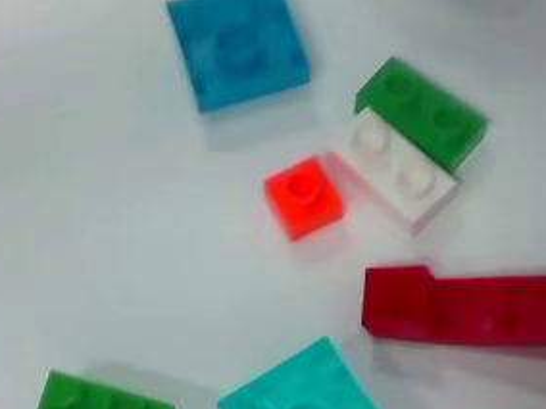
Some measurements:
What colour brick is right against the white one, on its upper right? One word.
Green
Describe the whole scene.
Toy building bricks in several colours, including blue, green, white, orange-red, dark red and turquoise, lie spread out on a plain whitish surface. Some are cut off by the edges of the picture, and the image is slightly blurry.
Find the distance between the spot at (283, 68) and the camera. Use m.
0.309
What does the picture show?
Several colourful toy building bricks are scattered on a pale, smooth surface.
